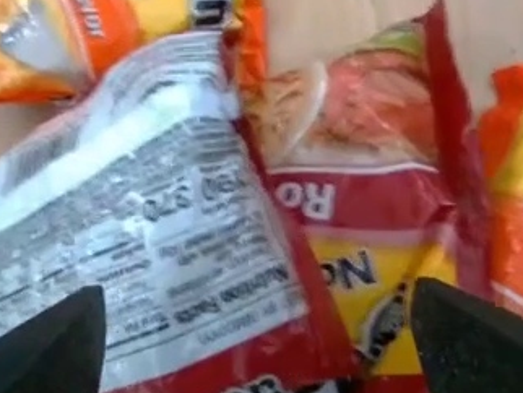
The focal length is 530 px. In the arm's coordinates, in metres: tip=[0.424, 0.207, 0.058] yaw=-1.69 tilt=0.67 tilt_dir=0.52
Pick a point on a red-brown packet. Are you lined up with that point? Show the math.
Red-brown packet: at (161, 270)
Where the gripper would land, going straight down: (270, 313)
Offset right in the image ≈ -0.025 m
Offset up in the image ≈ 0.010 m
Image right, in the arm's axes = (cos(yaw), sin(yaw)) = (cos(-1.69), sin(-1.69)) = (-0.119, -0.993)
Image up, in the arm's axes = (-sin(yaw), cos(yaw)) = (0.993, -0.119)
Move = offset right * image right + offset up * image up = -0.025 * (-0.119, -0.993) + 0.010 * (0.993, -0.119) = (0.013, 0.024) m
New position = tip + move = (0.424, 0.207) + (0.013, 0.024) = (0.437, 0.231) m
Length of the move = sqrt(0.013^2 + 0.024^2) = 0.027 m
Lined up (within 0.02 m)? 0.027 >= 0.02, so no
